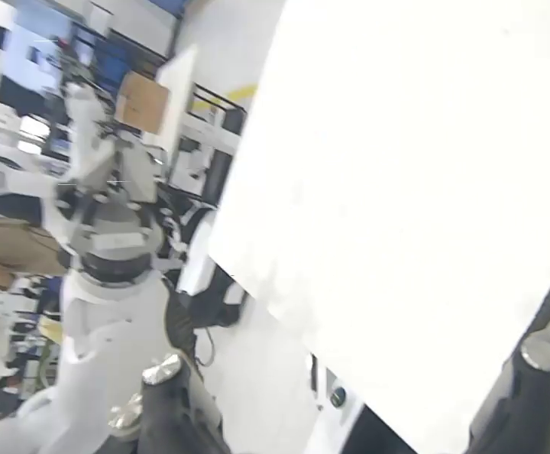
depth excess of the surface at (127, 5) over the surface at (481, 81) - 450.0 cm
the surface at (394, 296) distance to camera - 32.9 cm
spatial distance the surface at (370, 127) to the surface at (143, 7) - 523.4 cm
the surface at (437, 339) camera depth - 26.7 cm
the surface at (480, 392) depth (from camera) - 21.6 cm
